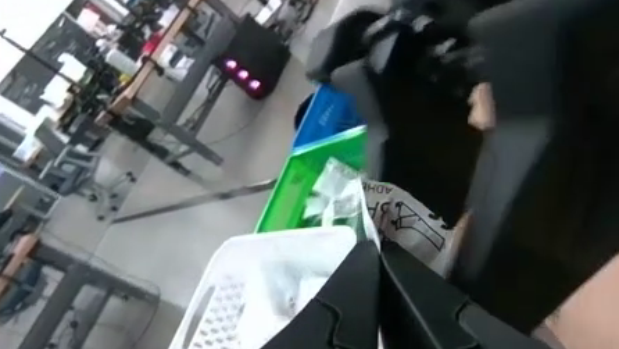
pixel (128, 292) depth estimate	3.0 m
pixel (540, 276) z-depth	0.1 m
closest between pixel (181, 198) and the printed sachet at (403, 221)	the printed sachet at (403, 221)
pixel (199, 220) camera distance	3.3 m
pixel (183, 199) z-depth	3.8 m
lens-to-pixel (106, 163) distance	4.4 m
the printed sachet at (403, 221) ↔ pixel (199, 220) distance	3.3 m
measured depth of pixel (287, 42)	4.2 m
